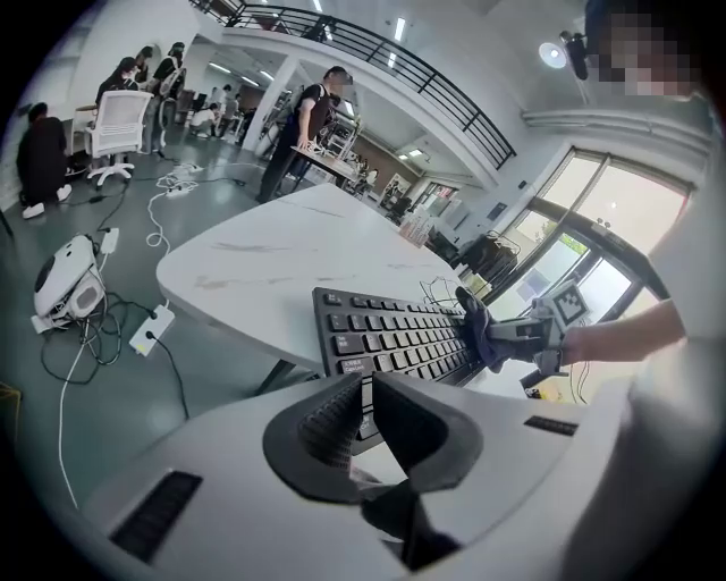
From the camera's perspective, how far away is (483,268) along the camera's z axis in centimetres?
259.3

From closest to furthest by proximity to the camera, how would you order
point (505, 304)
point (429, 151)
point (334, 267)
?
1. point (334, 267)
2. point (505, 304)
3. point (429, 151)

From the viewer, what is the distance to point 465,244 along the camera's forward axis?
3.223 m

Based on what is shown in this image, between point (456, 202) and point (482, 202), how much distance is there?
0.679 m

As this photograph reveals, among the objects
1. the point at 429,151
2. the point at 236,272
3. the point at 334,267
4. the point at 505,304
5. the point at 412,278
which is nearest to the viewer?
the point at 236,272

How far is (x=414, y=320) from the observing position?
0.204 m

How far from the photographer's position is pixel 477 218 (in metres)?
3.428

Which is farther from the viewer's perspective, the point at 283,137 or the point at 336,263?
the point at 283,137

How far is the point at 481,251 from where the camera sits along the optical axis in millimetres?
2755

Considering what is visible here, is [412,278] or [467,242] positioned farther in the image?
[467,242]

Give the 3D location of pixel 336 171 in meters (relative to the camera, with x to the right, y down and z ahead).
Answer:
(-0.253, -1.010, 1.318)

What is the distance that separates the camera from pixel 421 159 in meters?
4.583

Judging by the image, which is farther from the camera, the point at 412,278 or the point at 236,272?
the point at 412,278

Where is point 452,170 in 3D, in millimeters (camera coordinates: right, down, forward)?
(2669, -3615, 4359)

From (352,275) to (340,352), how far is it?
0.452 ft

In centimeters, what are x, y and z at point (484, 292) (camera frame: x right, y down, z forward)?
(234.7, 8.8, 297.7)

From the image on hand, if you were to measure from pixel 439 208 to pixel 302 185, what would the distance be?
355.2 cm

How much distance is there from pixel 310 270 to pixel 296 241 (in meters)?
0.059

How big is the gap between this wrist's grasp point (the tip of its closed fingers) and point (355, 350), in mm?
24

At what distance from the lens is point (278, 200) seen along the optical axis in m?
0.279

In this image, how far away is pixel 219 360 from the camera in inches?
24.81

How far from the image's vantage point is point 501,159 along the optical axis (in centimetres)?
299.3

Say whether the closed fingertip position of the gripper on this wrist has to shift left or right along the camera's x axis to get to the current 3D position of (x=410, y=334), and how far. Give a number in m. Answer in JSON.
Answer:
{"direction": "right", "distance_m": 0.041}

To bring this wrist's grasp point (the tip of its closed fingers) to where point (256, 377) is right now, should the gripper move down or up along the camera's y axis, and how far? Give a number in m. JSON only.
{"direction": "down", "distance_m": 0.381}

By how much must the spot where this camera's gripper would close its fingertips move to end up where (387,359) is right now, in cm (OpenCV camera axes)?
(1.1, 0.8, 3.1)

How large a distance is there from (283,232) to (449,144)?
14.400 feet

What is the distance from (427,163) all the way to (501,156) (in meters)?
2.350
